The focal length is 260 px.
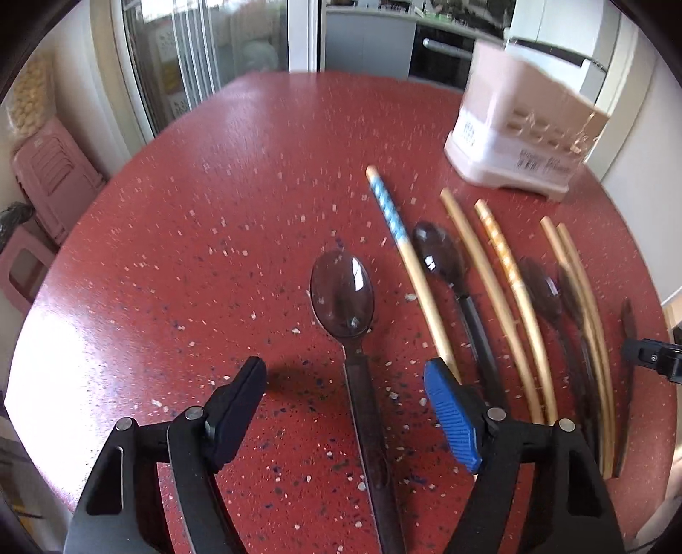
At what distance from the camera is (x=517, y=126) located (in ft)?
0.49

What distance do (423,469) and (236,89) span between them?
1.882 ft

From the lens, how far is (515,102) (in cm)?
13.0

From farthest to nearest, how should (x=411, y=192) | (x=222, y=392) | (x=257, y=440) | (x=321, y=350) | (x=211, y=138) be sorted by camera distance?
(x=211, y=138), (x=411, y=192), (x=321, y=350), (x=257, y=440), (x=222, y=392)

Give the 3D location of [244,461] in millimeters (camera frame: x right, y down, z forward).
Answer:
(-46, 79, 97)

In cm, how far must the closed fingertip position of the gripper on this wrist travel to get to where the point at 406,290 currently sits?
5.3

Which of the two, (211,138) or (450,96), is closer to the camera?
(211,138)

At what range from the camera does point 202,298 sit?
0.14m

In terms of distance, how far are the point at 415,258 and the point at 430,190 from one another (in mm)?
82

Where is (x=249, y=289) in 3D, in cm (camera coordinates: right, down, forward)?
(-5.4, -0.1, 14.3)

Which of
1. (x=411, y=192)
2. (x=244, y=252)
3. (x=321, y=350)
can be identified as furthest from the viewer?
(x=411, y=192)

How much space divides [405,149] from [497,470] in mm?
260

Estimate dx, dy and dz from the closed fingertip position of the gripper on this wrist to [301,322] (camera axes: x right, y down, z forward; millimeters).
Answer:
(-22, -19, 4)

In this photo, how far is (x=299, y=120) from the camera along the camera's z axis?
0.26 metres

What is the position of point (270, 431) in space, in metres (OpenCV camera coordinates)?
(-0.034, 0.064, 0.106)

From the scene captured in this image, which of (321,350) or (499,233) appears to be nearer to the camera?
(321,350)

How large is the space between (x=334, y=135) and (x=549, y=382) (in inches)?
10.95

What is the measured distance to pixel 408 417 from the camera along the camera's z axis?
112 millimetres

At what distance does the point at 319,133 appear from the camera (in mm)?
238

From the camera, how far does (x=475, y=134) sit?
6.97 inches

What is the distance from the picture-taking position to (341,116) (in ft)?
0.87

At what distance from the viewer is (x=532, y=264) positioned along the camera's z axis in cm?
15.2

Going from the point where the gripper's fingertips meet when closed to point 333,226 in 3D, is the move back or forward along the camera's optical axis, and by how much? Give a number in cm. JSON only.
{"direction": "forward", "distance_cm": 3.8}

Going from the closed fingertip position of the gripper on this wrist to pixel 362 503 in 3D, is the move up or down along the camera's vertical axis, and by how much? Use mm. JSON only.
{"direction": "down", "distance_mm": 60}

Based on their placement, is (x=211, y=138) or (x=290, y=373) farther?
(x=211, y=138)

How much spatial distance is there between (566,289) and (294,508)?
0.730ft

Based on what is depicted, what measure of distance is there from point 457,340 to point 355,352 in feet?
0.19
